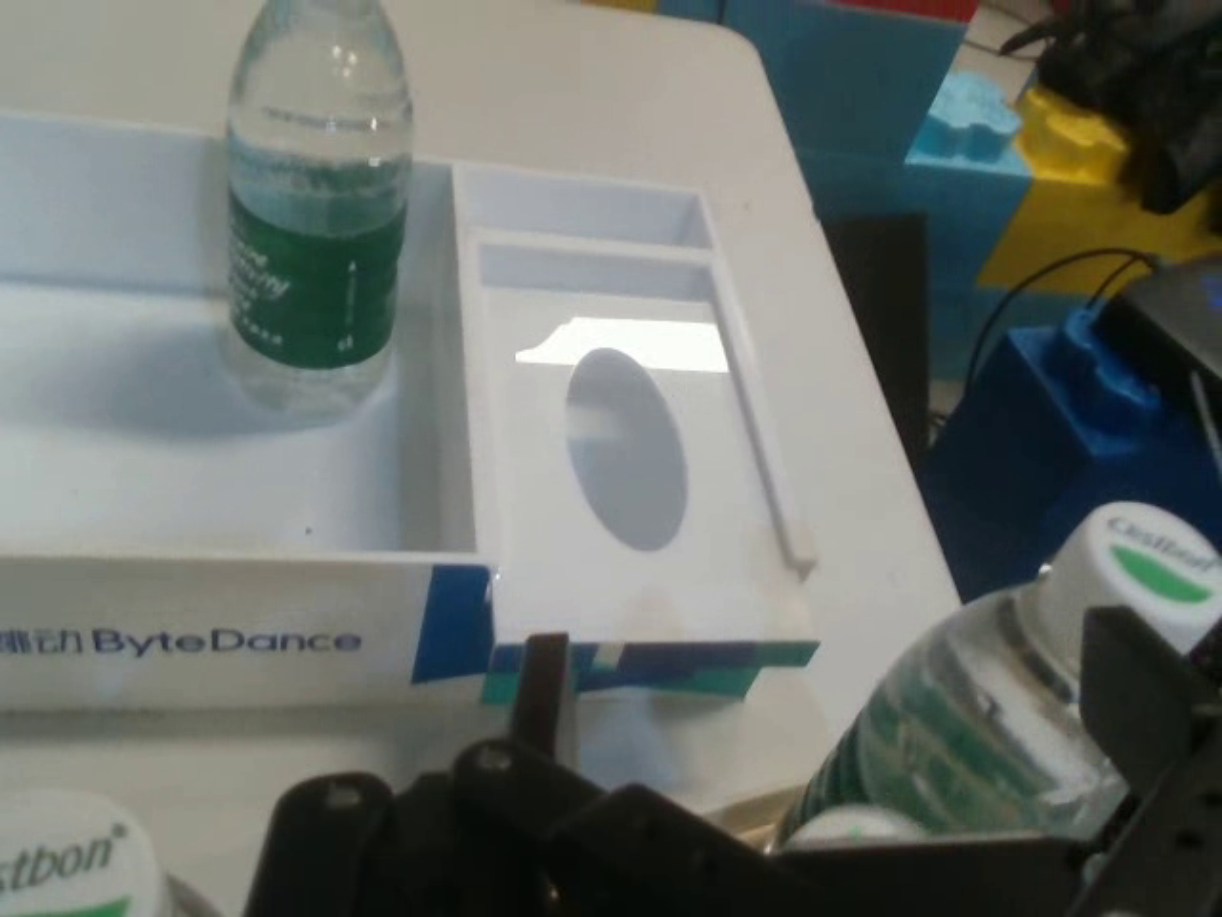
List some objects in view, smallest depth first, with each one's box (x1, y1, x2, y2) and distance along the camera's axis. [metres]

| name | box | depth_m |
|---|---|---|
| clear plastic water bottle | [779, 502, 1222, 841] | 0.261 |
| clear plastic water bottle | [225, 0, 412, 416] | 0.359 |
| black electronic device | [1096, 256, 1222, 411] | 0.979 |
| blue toy block | [918, 311, 1222, 602] | 1.011 |
| blue toy block | [726, 0, 964, 162] | 1.112 |
| light blue toy block | [905, 73, 1033, 287] | 1.223 |
| yellow toy block | [978, 88, 1222, 294] | 1.285 |

